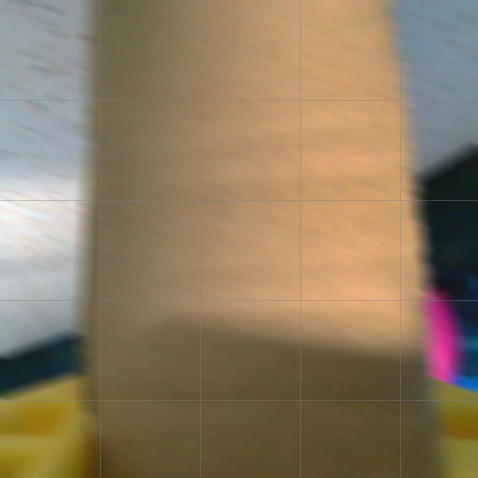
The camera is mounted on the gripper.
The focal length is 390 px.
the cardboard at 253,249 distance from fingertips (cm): 4.6
